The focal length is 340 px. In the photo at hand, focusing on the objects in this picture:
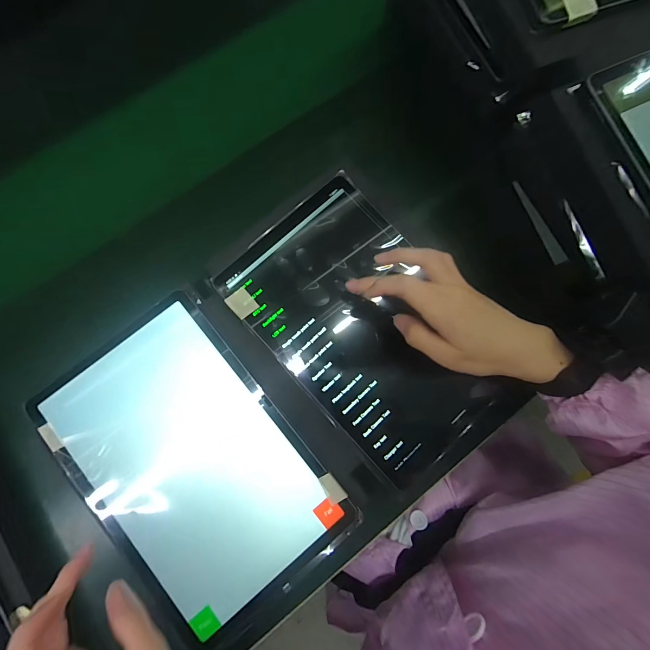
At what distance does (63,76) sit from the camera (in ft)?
1.316

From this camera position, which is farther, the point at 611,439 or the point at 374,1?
the point at 374,1

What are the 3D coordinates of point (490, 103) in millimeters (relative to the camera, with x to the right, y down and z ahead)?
(143, -192, 294)

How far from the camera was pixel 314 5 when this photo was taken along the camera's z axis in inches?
15.56

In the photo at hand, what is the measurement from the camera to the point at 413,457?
300 mm

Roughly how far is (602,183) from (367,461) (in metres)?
0.278

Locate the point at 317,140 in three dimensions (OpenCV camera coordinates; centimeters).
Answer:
(-0.9, -20.5, 37.4)

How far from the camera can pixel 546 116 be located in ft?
0.855

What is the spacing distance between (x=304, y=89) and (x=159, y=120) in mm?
181

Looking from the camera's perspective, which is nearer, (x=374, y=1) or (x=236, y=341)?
(x=236, y=341)

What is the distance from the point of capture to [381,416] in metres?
0.303

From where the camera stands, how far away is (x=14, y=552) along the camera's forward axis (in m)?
0.277

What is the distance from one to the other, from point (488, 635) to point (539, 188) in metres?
0.331

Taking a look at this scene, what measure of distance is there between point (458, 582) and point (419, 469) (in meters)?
0.086

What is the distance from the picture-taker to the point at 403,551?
1.285ft

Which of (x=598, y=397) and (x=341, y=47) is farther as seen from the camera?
(x=341, y=47)

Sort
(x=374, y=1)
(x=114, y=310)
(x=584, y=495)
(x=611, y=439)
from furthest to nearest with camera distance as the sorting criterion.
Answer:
(x=374, y=1)
(x=114, y=310)
(x=611, y=439)
(x=584, y=495)

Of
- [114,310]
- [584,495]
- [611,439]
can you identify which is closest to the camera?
[584,495]

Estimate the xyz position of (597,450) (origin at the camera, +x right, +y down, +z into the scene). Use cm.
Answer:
(22.3, 10.2, 28.1)

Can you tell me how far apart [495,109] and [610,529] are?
0.325 metres

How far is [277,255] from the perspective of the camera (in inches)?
12.47

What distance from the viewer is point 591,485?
0.229 metres

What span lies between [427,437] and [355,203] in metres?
0.229
